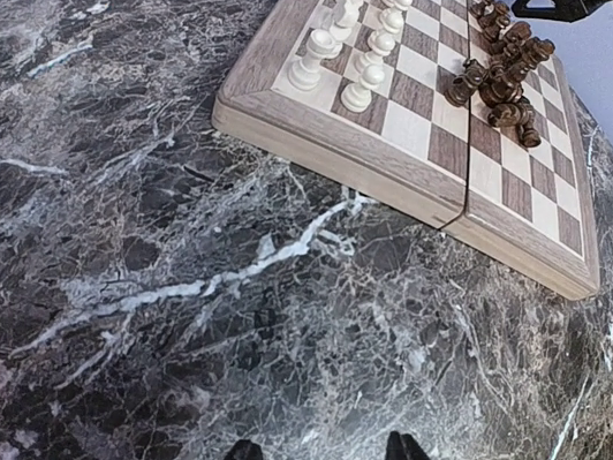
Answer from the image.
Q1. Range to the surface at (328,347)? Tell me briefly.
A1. Estimated at 17.9 centimeters.

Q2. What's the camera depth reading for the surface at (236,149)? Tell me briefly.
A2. The camera is 20.2 centimeters from the surface at (236,149).

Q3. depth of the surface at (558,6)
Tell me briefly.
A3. 31.4 centimeters.

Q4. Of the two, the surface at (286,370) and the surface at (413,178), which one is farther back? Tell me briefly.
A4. Looks like the surface at (413,178).

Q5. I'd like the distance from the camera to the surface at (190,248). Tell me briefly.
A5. I'd estimate 17.5 centimeters.

